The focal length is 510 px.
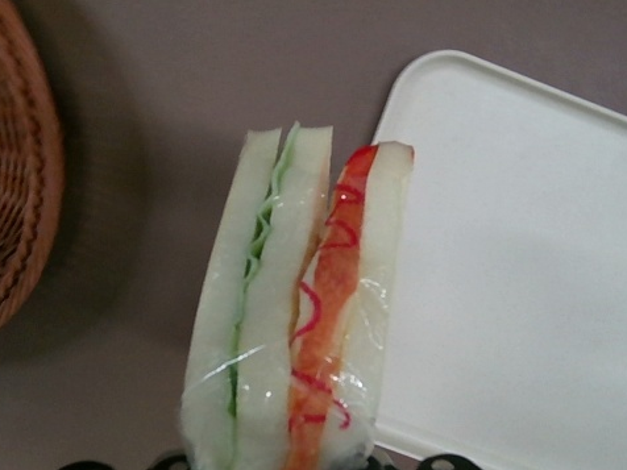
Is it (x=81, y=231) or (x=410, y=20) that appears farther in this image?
(x=81, y=231)

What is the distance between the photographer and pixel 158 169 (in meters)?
0.352

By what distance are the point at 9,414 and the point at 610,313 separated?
1.488 feet

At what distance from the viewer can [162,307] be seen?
1.222ft

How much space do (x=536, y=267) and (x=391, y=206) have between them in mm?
231

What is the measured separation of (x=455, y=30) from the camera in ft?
1.016

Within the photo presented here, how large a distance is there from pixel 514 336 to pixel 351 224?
9.99 inches

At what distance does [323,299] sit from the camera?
12.5 cm

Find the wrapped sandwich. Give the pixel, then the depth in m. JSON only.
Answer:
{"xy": [300, 331], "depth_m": 0.122}

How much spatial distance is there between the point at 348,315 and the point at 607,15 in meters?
0.281

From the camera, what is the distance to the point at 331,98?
32.7 centimetres

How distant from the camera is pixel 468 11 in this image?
30.6 centimetres

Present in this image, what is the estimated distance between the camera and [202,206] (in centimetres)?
35.3

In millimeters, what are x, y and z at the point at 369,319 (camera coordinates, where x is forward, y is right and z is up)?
(126, 14, -21)

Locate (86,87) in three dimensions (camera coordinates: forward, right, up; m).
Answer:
(0.347, -0.149, 0.096)

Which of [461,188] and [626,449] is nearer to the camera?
[461,188]

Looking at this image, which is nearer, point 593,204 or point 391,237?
point 391,237

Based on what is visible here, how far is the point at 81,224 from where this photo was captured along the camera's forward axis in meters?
0.367
